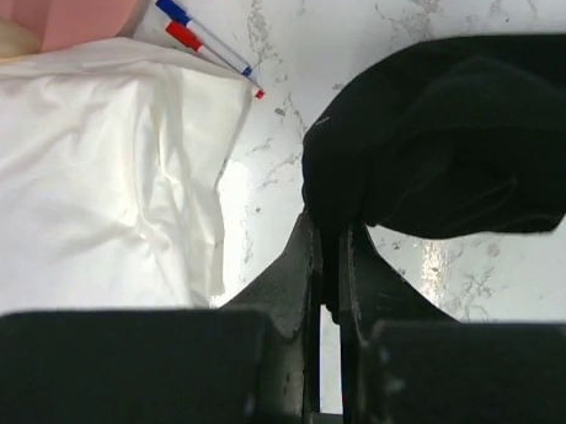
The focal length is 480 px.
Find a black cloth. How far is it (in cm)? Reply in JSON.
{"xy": [468, 135], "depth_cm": 38.9}
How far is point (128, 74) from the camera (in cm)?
35.6
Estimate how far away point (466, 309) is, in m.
0.46
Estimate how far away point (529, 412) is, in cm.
3.1
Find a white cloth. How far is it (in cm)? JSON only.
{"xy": [81, 155], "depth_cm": 36.1}
